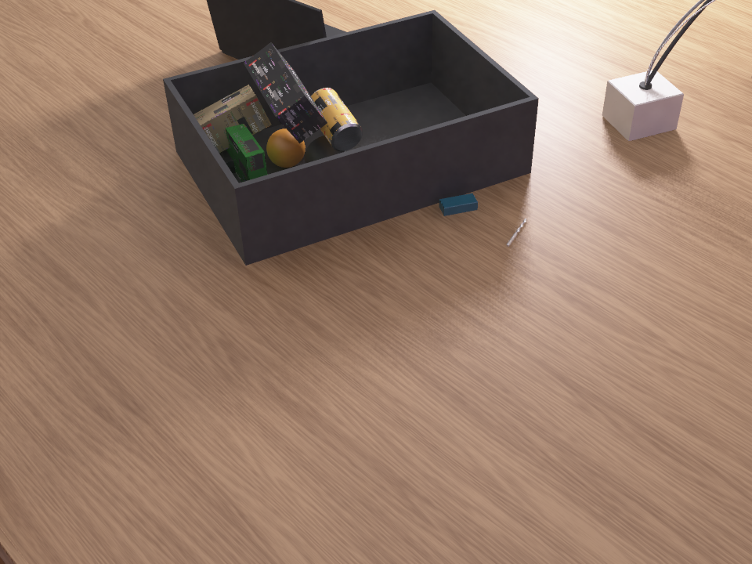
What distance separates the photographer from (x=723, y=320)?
164.6cm

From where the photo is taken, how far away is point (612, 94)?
80.49 inches

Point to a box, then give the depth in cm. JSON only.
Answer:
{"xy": [285, 93], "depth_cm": 181.9}

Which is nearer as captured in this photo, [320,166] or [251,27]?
[320,166]

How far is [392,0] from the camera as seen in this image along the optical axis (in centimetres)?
252.2

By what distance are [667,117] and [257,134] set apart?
845mm

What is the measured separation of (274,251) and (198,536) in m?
0.59

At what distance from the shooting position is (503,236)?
1818 mm

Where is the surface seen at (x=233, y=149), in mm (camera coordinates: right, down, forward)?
(-277, -257, 1927)

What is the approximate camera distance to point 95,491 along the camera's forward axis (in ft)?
4.64

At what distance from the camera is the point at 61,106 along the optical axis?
2177 millimetres

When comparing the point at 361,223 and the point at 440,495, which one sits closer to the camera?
the point at 440,495

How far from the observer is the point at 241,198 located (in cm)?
167.7

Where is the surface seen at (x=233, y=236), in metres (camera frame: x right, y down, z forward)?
(-0.258, -0.081, 1.794)

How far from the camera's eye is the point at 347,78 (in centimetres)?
210.9

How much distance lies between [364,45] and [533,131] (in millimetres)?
425

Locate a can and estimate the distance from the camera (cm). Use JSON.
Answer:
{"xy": [337, 121], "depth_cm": 186.6}

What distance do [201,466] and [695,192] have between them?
107.5cm

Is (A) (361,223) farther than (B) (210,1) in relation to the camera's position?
No
